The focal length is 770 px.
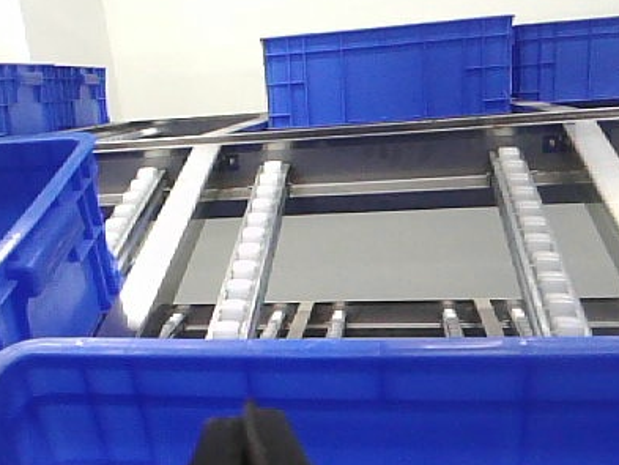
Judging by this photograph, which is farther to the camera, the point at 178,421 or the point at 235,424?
the point at 178,421

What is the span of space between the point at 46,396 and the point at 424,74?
1.132 m

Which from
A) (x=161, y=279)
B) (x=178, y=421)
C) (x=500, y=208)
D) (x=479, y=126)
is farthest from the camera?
(x=479, y=126)

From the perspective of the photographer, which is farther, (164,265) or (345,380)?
(164,265)

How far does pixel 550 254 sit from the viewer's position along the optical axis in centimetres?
78.8

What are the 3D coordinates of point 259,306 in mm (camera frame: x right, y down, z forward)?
(-49, 72, 750)

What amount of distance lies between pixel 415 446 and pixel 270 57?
1107 mm

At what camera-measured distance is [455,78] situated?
1435 mm

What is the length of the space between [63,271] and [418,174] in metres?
0.587

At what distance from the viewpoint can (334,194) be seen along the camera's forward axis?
3.566 feet

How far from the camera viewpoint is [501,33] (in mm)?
1419

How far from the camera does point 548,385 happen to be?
15.65 inches

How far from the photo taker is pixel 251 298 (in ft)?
2.478

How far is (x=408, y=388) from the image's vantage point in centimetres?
40.4

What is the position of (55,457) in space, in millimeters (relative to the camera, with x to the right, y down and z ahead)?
(-150, 134, 446)

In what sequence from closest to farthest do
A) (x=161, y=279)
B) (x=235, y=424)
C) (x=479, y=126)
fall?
(x=235, y=424), (x=161, y=279), (x=479, y=126)

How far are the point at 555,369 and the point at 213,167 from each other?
70.2 cm

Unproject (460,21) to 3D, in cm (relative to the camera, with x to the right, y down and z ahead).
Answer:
(26.2, -36.9, 141.6)

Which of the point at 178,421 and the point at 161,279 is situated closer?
the point at 178,421

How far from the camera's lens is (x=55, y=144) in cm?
71.8

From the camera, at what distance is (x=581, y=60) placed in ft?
5.766

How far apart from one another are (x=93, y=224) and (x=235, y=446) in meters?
0.633

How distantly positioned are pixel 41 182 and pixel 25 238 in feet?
0.648
